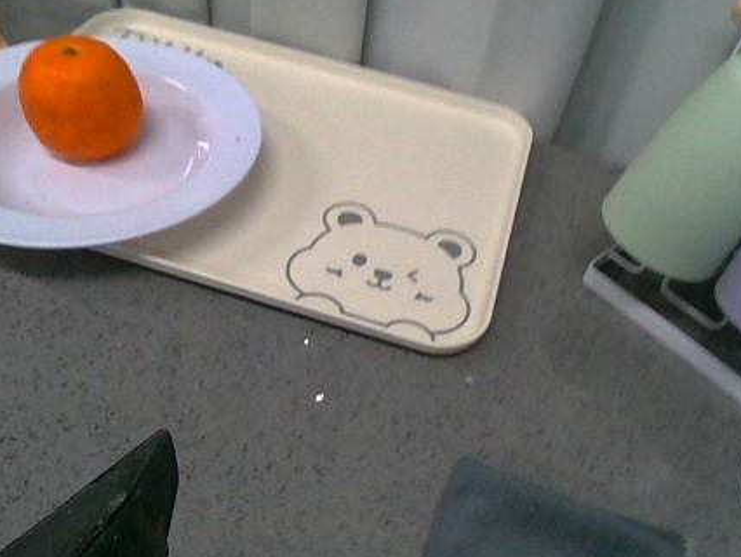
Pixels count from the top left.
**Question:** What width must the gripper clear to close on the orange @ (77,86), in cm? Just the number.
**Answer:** 7.2

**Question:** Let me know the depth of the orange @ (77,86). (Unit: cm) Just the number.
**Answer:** 41.8

